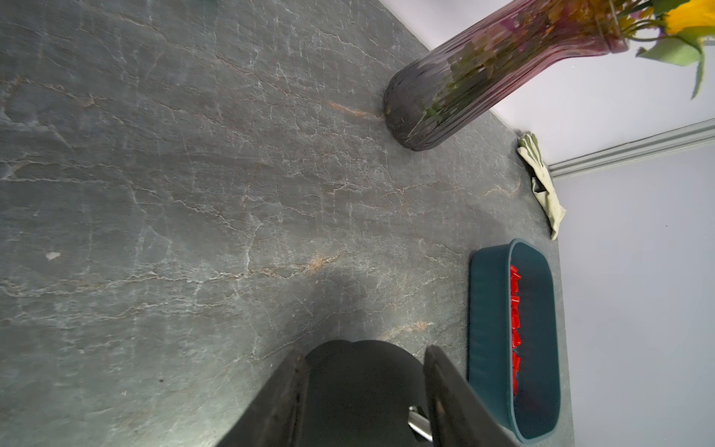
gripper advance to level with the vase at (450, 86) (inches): 9.6
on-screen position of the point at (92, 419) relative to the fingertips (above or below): below
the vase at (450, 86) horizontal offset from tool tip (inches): 3.9 to the right
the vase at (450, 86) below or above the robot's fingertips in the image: above
